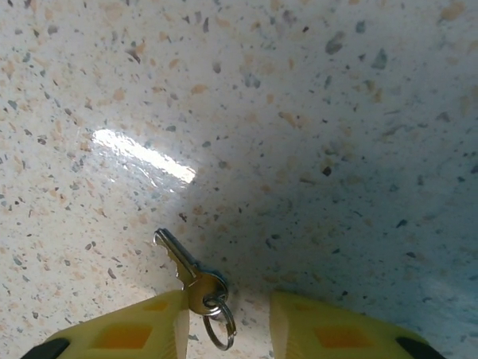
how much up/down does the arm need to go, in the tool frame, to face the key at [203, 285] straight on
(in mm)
5 millimeters up
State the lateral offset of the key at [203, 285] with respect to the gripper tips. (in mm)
8 millimeters left
